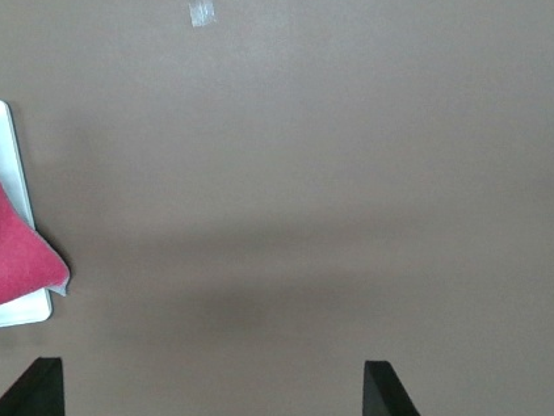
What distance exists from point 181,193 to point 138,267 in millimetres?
95

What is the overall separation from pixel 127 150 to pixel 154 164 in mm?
32

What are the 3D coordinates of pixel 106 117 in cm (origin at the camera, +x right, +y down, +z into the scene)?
(-17.9, -9.5, 52.1)

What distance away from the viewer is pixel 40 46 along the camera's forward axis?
50.3cm

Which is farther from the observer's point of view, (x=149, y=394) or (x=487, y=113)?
(x=149, y=394)

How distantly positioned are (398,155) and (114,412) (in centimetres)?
42.8

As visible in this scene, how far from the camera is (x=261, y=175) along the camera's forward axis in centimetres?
53.9

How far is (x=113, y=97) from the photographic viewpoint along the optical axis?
0.52m

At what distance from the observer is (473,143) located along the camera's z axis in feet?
1.78

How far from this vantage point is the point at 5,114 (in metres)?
0.51

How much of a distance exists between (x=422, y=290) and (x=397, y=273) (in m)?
0.03

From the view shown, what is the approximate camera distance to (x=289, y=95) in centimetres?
52.4

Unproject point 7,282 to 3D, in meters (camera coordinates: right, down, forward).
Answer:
(-0.260, 0.072, 0.479)

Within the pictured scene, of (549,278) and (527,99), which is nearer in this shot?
(527,99)

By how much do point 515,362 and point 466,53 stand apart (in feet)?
1.13

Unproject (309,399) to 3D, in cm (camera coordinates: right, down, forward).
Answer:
(3.5, 21.5, 58.8)

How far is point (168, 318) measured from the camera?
0.56 m

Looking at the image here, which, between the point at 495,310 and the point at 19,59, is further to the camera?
the point at 495,310

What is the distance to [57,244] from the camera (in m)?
0.55

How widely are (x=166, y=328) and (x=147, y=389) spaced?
0.248 feet

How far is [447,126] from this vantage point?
53.7 centimetres
